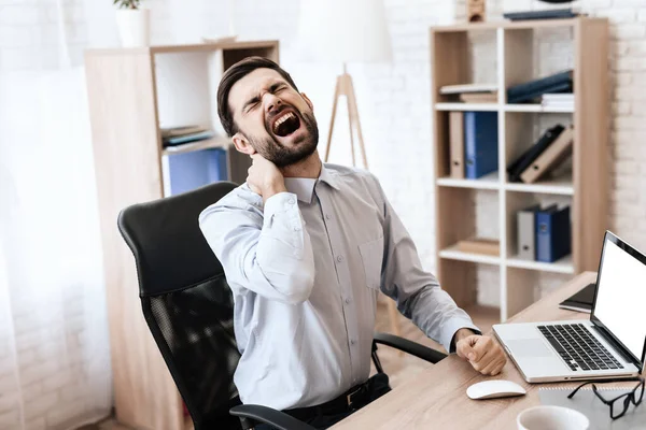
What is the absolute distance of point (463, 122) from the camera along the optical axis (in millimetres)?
3998

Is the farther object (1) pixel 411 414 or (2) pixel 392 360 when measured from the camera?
(2) pixel 392 360

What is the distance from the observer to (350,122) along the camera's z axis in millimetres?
3820

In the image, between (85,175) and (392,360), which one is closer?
(85,175)

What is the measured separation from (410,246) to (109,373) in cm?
186

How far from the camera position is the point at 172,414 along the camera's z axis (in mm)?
3258

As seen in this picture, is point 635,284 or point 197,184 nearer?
point 635,284

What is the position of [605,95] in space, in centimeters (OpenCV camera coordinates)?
(128, -55, 375)

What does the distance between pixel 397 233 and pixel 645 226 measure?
214 centimetres

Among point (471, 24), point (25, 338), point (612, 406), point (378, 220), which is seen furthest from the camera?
point (471, 24)

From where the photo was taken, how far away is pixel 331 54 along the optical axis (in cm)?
363

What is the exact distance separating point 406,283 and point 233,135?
1.90 feet

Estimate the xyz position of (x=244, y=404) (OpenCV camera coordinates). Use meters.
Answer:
(-0.17, 0.41, 1.80)

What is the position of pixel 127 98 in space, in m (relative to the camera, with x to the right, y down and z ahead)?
(-0.74, -0.44, 3.11)

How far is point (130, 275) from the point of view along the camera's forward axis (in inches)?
128

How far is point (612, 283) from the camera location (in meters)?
1.90

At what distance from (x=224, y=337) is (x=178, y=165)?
1605mm

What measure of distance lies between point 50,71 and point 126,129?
1.23ft

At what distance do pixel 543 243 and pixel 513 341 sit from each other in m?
2.09

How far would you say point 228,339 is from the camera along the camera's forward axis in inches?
82.3

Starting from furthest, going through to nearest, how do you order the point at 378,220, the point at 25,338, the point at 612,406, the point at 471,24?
1. the point at 471,24
2. the point at 25,338
3. the point at 378,220
4. the point at 612,406

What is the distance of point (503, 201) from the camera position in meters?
3.95

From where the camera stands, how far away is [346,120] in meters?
4.72
